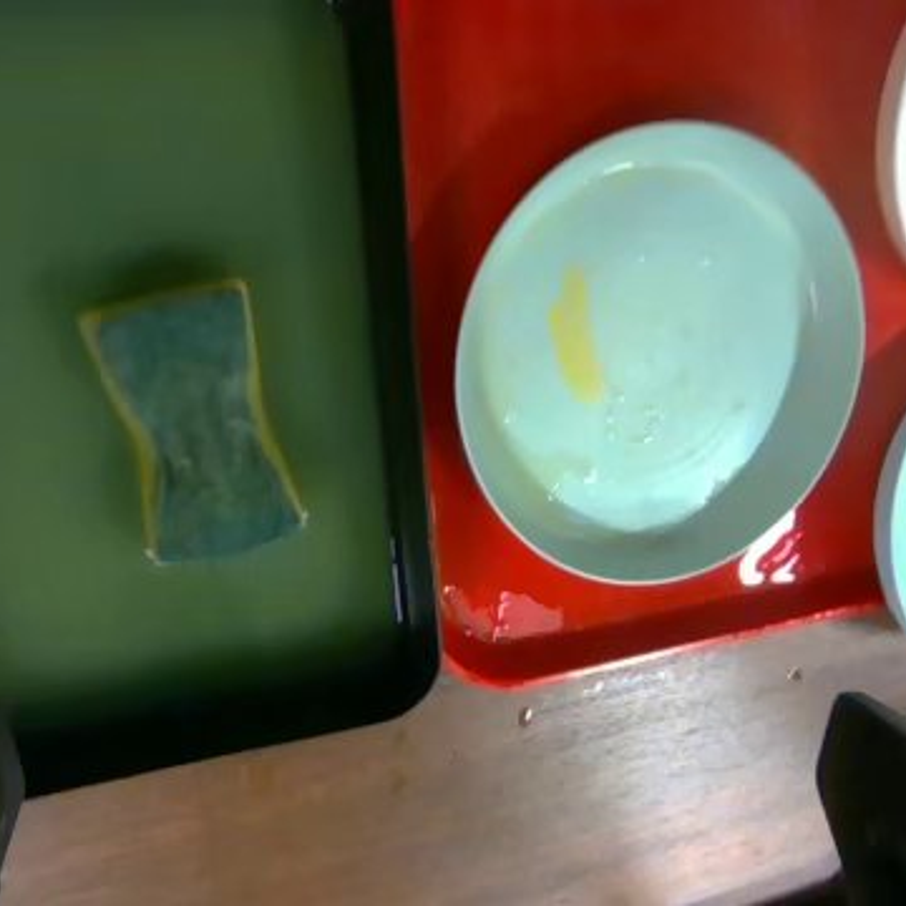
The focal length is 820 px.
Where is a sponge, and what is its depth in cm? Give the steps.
Location: (174, 338)
Edges: (159, 295), (229, 556)
Apparent size = sqrt((229 - 159)^2 + (556 - 295)^2) = 270 px
Real size: about 9.2 cm
Distance = focal length * real size / apparent size = 820 * 9.2 / 270 = 27.9 cm
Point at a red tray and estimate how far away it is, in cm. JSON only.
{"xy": [532, 74], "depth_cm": 30.8}
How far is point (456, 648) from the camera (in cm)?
34.7
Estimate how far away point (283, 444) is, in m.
0.312
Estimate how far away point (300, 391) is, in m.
0.309
